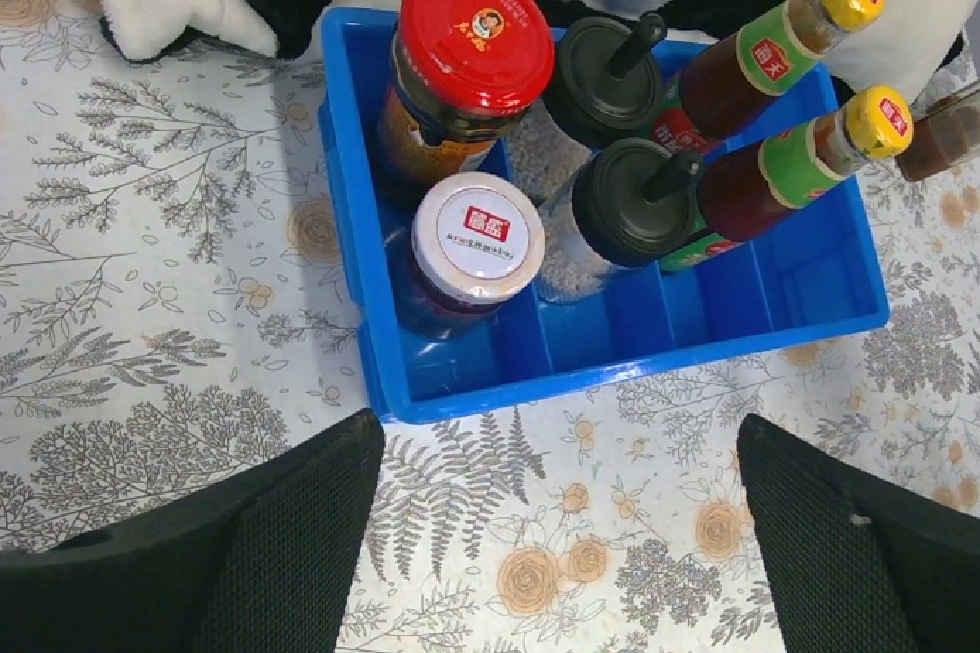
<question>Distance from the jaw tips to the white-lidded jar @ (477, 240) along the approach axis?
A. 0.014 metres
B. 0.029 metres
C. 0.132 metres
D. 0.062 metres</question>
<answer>C</answer>
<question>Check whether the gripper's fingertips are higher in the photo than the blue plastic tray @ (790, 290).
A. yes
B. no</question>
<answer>B</answer>
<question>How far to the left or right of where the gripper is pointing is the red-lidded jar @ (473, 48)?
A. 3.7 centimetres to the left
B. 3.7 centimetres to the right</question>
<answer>A</answer>
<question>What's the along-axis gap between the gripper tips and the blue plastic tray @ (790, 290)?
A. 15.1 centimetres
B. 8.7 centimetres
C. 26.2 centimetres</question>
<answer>C</answer>
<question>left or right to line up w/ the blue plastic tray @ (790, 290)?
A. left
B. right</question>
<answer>B</answer>
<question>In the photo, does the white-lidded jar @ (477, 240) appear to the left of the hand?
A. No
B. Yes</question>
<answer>B</answer>
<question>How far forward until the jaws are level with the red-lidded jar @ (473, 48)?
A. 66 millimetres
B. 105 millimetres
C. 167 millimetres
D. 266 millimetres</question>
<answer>C</answer>
